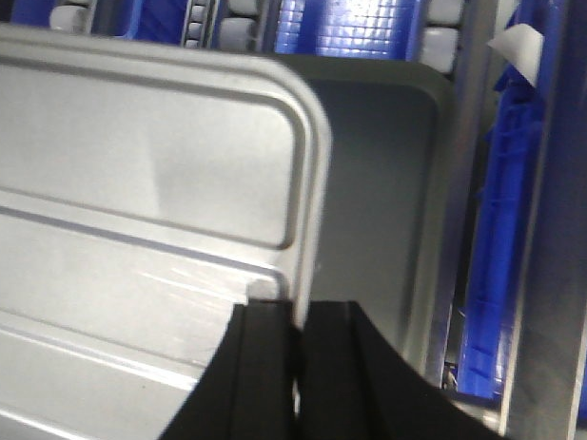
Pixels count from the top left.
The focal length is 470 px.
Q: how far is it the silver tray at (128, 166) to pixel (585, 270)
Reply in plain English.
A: It's about 9.4 inches.
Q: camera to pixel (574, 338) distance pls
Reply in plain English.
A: The depth is 10.1 inches.
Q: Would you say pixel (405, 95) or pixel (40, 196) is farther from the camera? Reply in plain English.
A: Farther: pixel (405, 95)
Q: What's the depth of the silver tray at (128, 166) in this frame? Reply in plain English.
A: The depth is 5.5 inches.
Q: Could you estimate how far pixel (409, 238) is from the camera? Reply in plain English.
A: Close to 12.6 inches.
